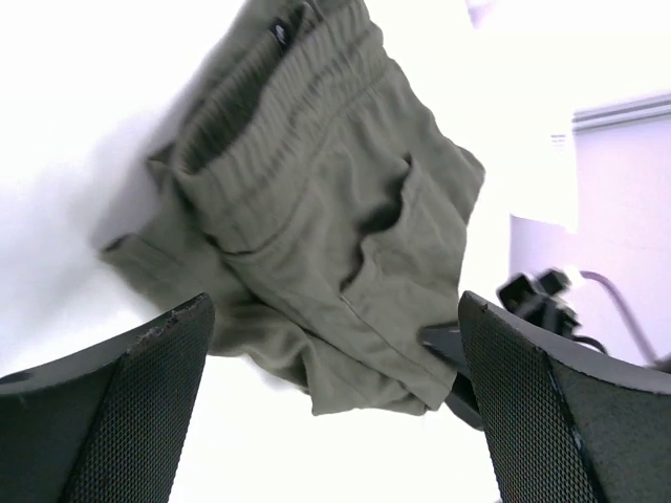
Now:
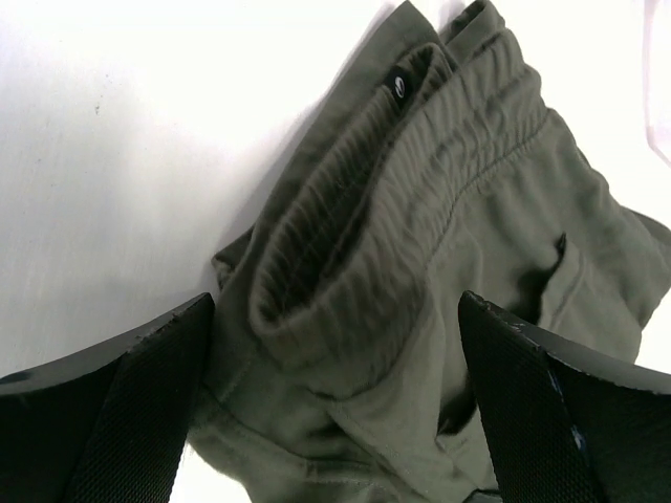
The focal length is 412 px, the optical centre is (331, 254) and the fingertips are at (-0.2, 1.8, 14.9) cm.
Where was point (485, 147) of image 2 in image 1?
[350, 81]
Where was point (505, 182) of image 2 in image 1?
[366, 110]
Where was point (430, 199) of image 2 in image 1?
[309, 112]
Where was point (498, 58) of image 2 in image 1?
[354, 13]
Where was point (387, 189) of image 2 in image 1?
[273, 94]
